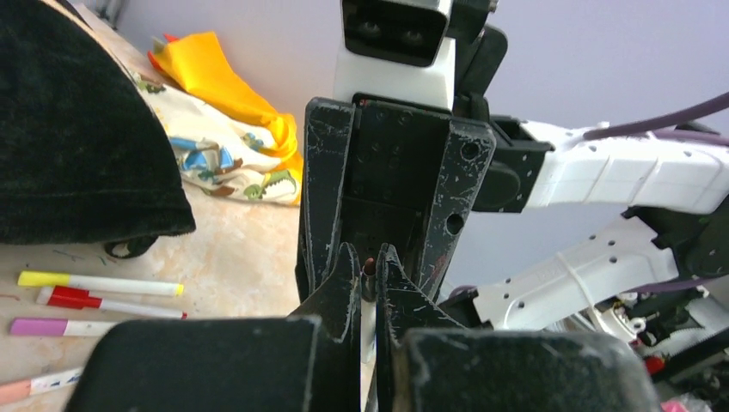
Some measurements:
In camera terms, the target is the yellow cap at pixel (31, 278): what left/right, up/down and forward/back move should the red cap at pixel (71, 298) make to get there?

2.6 cm to the left, 1.7 cm up and 0.7 cm back

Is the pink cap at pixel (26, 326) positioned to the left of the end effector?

Yes

